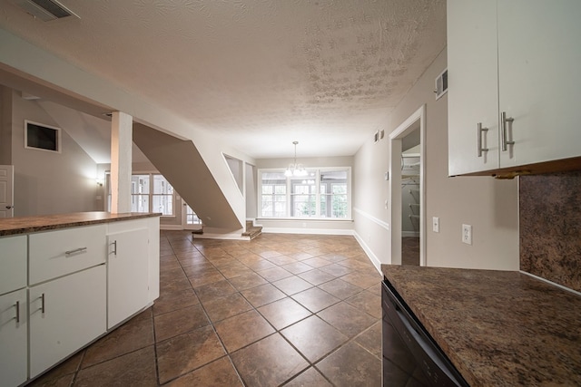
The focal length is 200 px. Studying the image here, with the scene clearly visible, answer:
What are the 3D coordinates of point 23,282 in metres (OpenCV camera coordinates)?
(-1.58, 0.53, 1.20)

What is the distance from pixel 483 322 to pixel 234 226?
5195 mm

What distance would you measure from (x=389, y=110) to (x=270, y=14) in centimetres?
207

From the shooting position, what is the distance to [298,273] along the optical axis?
3088mm

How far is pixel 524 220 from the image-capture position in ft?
3.26

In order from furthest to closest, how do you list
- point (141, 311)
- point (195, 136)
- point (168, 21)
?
point (195, 136) → point (141, 311) → point (168, 21)

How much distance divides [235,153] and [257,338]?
417cm

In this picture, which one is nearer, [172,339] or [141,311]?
[172,339]

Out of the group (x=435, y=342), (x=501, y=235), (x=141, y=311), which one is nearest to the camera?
(x=435, y=342)

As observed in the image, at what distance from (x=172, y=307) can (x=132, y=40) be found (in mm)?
2456

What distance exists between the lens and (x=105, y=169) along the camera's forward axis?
6738 millimetres

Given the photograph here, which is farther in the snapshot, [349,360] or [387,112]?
[387,112]

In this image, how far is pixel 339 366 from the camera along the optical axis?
4.62 feet

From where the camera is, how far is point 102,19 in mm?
1359

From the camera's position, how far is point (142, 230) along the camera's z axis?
6.57 feet

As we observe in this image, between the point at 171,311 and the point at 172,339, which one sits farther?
the point at 171,311

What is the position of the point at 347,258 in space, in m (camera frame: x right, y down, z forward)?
(1.06, 1.22, 3.79)

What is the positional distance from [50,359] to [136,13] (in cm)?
232

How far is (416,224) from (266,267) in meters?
4.60

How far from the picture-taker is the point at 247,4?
4.05 feet

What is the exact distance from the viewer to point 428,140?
1785mm

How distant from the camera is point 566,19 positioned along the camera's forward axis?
536 millimetres

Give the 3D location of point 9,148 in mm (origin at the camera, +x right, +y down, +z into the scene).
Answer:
(-6150, -994, 4434)
